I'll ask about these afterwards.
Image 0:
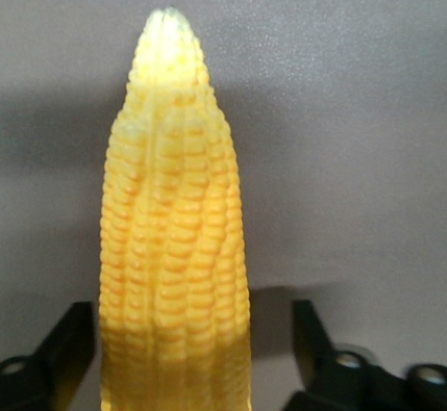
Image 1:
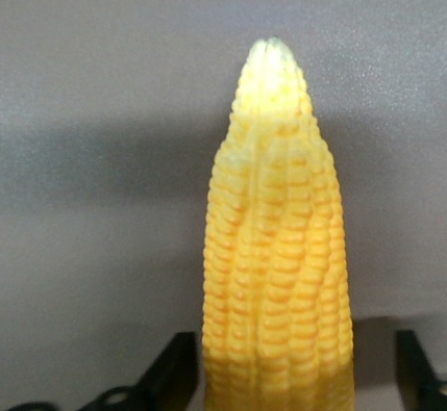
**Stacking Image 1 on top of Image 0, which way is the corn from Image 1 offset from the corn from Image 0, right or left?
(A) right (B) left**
(A) right

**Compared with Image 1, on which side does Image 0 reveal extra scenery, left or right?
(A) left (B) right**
(B) right

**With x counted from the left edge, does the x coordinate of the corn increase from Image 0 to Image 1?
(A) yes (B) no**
(A) yes

